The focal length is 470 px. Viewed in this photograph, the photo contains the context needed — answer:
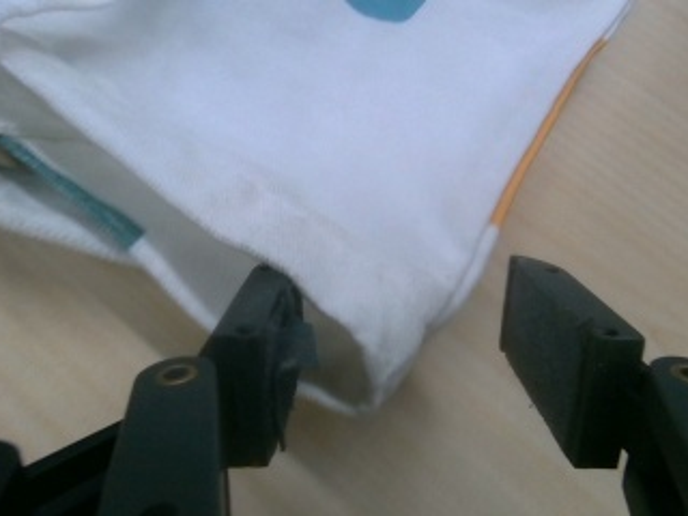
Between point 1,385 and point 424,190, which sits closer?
point 1,385

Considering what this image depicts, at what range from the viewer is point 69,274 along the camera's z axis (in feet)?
0.383

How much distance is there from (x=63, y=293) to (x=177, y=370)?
0.242 ft

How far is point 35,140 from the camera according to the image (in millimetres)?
129

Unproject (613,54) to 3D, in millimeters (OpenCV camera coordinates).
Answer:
(141, -106, 237)

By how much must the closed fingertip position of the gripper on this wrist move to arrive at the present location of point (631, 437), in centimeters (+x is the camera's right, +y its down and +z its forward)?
(3.1, 2.1, -4.3)

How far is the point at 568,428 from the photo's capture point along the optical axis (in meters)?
0.073

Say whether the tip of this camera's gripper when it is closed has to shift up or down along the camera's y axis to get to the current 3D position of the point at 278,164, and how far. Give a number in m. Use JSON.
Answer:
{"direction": "up", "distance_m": 0.039}

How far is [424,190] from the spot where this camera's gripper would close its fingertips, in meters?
0.066

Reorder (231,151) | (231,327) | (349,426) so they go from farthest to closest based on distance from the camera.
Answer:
(231,151) > (349,426) > (231,327)

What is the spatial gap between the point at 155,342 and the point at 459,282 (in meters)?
0.089

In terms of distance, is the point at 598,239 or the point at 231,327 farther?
the point at 598,239

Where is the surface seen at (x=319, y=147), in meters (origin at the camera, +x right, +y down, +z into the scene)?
(-0.009, -0.040, 0.170)

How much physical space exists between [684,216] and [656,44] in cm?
12.1

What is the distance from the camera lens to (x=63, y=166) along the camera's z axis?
12.6 cm

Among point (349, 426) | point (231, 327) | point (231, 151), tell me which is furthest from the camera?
point (231, 151)

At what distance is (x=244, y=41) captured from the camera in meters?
0.182

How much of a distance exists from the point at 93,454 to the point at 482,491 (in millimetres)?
107

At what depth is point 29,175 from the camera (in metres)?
0.127

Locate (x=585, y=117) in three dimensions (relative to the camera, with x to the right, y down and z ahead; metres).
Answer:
(0.110, -0.064, 0.208)

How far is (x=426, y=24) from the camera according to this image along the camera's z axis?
0.204 metres

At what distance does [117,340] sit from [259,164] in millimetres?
74

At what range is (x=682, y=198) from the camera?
0.645 feet

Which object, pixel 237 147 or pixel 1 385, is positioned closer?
pixel 1 385

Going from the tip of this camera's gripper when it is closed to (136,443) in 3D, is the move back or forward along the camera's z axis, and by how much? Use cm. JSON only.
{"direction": "back", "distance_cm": 5.7}

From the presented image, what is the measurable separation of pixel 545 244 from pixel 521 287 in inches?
3.49

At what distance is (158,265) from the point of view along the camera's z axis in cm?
11.6
